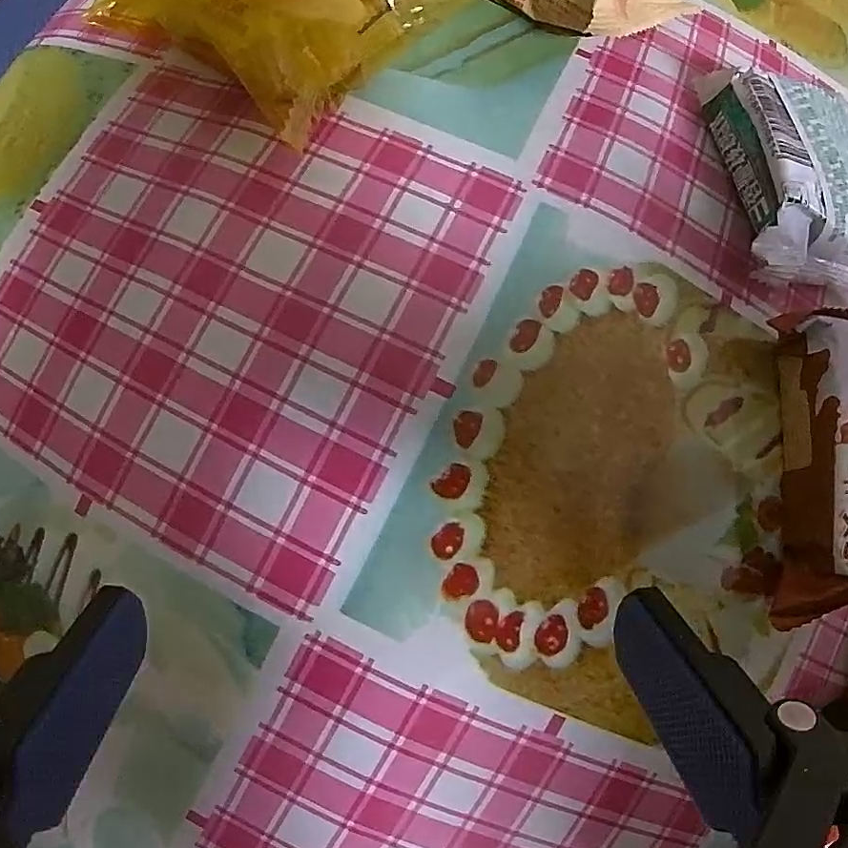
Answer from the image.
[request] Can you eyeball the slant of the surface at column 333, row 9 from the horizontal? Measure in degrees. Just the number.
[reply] 42
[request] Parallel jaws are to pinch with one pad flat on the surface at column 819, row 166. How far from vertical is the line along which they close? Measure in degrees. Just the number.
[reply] 2
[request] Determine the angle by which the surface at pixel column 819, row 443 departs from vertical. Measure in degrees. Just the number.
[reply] 4
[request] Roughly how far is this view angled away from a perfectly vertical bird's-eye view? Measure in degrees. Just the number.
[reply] 10
